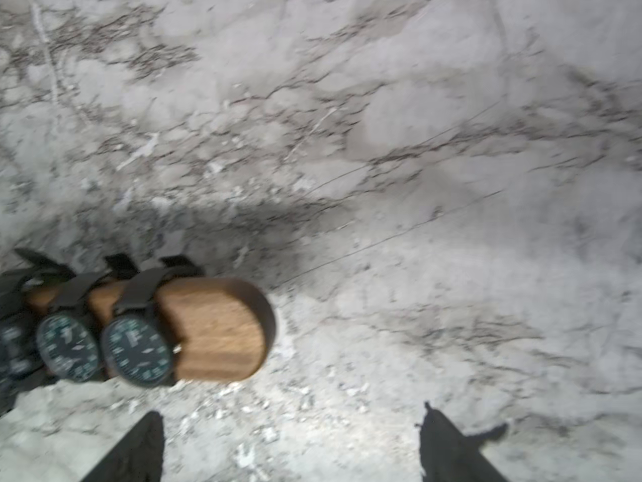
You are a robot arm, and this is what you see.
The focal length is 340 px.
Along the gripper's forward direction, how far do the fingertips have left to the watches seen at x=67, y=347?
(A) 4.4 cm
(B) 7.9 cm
B
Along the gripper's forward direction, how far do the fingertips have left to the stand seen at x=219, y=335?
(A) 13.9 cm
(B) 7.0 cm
B
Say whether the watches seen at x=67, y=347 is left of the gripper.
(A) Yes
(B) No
A
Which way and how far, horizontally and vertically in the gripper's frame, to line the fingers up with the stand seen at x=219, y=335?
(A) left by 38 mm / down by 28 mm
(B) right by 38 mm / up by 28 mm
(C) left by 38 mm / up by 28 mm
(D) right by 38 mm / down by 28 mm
A
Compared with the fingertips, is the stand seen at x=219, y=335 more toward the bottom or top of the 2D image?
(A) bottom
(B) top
B
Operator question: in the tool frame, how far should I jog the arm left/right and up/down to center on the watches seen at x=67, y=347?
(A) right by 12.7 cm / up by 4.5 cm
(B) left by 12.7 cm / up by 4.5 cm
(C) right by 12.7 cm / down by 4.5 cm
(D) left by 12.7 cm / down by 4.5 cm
D
